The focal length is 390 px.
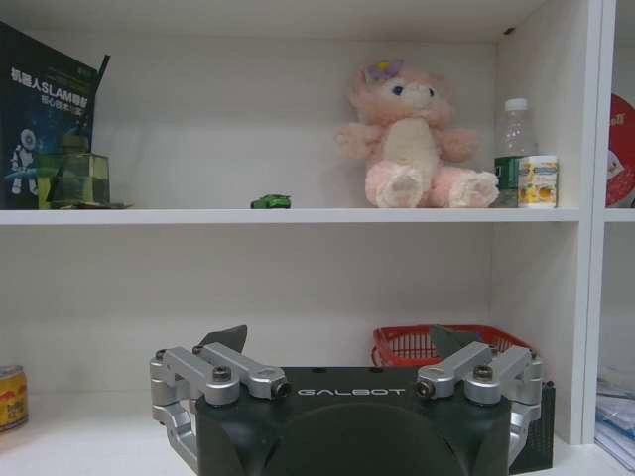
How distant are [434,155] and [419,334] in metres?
0.355

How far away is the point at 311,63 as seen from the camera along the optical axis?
738 millimetres

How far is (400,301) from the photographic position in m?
0.785

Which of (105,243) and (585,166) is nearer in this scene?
(585,166)

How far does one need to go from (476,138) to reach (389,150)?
154 mm

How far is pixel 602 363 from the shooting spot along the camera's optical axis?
828 mm

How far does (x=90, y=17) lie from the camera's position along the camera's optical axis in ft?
2.133

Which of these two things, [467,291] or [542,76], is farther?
[467,291]

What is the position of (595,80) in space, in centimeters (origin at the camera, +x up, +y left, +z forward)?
(22.5, -38.1, 53.3)

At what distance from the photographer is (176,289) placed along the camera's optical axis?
75.4 cm

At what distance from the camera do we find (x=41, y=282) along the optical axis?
29.01 inches

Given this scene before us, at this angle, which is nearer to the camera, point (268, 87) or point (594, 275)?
point (594, 275)

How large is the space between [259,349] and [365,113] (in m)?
0.490

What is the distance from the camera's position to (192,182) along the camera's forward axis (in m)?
0.741

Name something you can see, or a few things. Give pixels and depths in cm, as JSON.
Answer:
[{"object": "toy car", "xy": [270, 201], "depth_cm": 60.3}]

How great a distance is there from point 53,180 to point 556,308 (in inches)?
31.70

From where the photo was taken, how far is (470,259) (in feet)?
2.591

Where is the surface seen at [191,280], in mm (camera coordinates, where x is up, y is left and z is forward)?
(-70, 245, 755)
